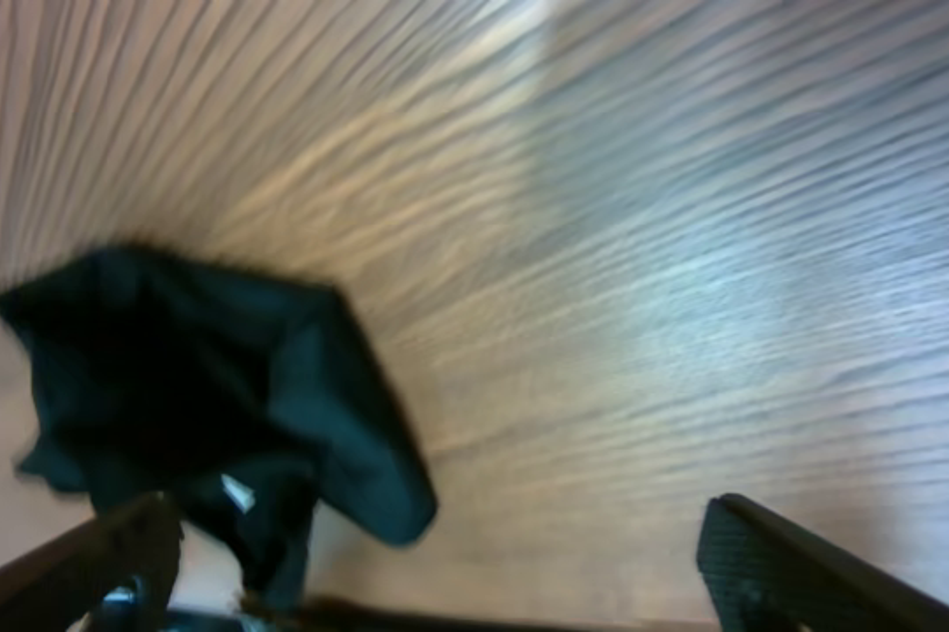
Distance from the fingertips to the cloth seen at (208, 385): 10 inches.
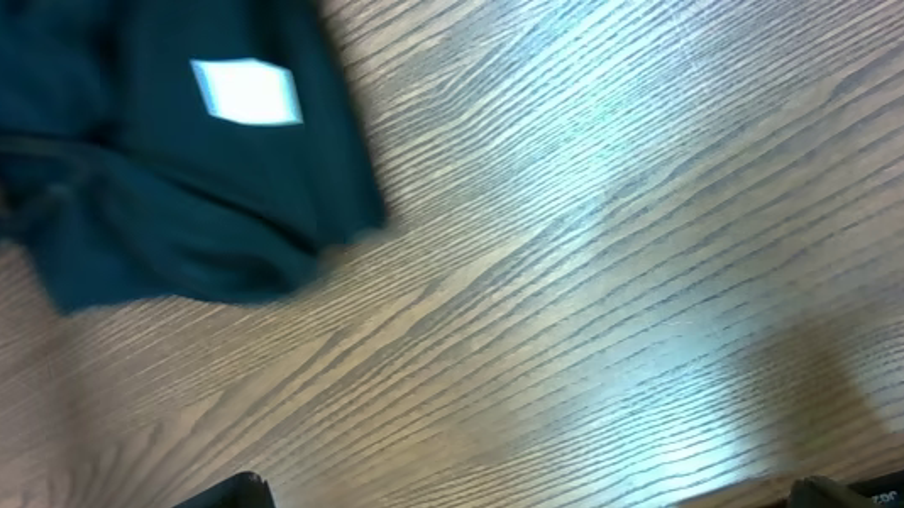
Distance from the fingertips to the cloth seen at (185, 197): 13 inches.
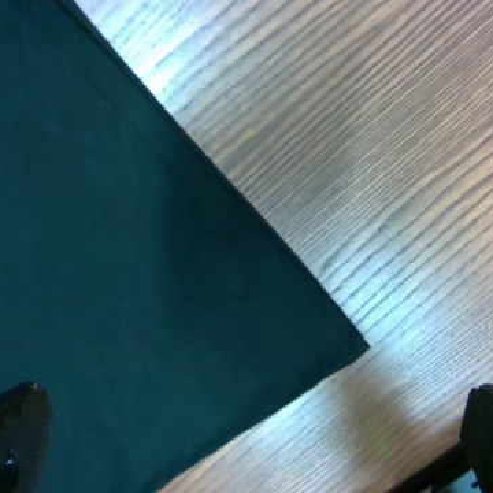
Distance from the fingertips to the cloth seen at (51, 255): 9 inches.
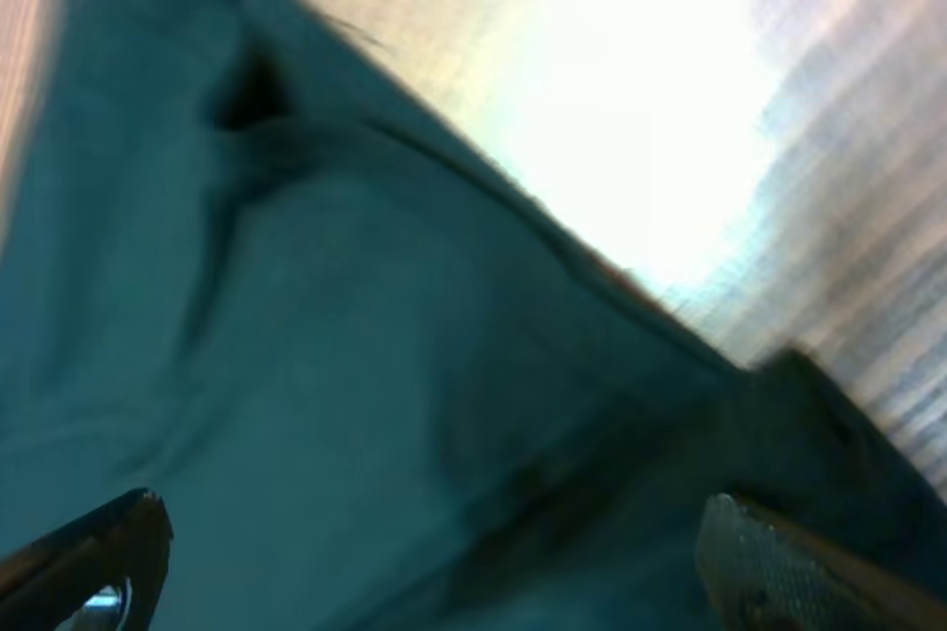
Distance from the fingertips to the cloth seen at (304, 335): 4 inches.
